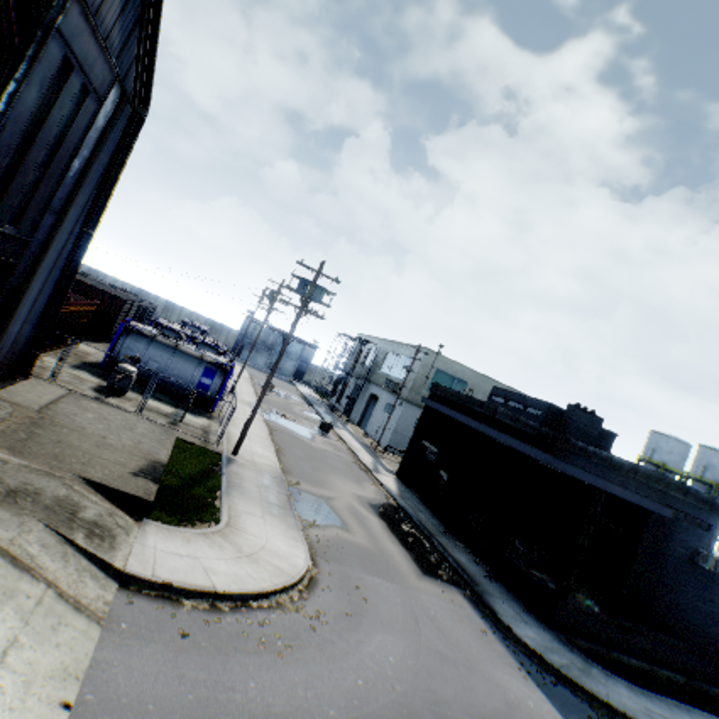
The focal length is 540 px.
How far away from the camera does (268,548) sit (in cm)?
1704

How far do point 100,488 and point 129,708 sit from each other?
6924mm

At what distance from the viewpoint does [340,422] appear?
187ft

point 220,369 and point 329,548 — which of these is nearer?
point 329,548

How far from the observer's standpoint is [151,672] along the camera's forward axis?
10153 mm

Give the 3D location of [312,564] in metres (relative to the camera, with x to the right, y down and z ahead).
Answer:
(-1.50, 6.35, 18.01)

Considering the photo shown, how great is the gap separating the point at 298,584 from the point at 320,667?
350 centimetres

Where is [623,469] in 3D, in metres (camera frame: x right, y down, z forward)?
(12.35, 4.98, 25.98)

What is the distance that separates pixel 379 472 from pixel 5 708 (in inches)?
1220

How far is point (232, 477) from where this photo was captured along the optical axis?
2228 centimetres

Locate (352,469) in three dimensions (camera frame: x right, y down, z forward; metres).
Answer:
(-0.44, 6.89, 36.14)

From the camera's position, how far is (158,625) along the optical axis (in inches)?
453

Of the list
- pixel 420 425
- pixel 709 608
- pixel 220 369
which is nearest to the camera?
pixel 709 608

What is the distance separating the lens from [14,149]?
11.7 metres

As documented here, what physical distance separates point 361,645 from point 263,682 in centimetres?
377

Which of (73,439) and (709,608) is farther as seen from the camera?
(709,608)

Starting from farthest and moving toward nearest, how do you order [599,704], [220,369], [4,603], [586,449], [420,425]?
[420,425]
[220,369]
[586,449]
[599,704]
[4,603]

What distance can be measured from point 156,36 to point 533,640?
23490 mm

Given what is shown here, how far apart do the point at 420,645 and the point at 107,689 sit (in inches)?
357

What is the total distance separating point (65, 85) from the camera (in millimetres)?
12374

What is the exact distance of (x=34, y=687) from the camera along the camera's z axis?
8.46 meters

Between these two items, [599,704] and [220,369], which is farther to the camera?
[220,369]

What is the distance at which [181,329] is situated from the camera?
43.9 meters
